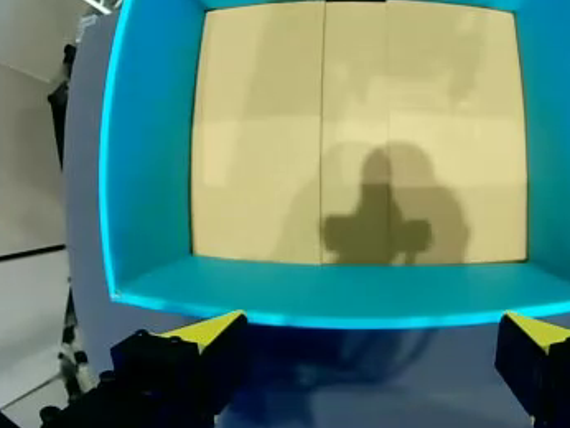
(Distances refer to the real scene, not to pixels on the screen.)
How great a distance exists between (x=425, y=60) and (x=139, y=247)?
325 millimetres

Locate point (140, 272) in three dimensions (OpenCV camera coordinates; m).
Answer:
(-0.130, 0.052, 0.289)

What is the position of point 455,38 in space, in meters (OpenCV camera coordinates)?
(0.167, -0.182, 0.293)

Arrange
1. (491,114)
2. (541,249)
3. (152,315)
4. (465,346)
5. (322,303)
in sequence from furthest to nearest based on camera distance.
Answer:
1. (152,315)
2. (465,346)
3. (491,114)
4. (541,249)
5. (322,303)

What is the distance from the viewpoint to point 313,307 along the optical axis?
0.228m

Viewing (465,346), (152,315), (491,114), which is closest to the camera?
(491,114)

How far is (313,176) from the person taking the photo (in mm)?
342

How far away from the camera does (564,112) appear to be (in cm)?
20.5

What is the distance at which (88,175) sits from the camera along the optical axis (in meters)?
0.425

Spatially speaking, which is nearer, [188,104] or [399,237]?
[399,237]

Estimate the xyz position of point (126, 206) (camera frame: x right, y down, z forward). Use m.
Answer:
(-0.134, -0.004, 0.271)

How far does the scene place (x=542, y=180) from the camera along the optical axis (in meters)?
0.254

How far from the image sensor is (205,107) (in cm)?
36.6

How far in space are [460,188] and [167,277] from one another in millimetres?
286

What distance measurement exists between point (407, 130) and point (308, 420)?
352mm

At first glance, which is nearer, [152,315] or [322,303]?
[322,303]

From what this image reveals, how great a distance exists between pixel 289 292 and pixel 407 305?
0.294 ft

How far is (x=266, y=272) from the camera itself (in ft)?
1.052

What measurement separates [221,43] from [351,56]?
0.488ft

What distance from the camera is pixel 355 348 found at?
0.350m

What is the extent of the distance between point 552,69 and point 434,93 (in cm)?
12.1

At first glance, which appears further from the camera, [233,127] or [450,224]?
[233,127]

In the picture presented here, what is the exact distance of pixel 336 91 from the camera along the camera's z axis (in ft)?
1.081
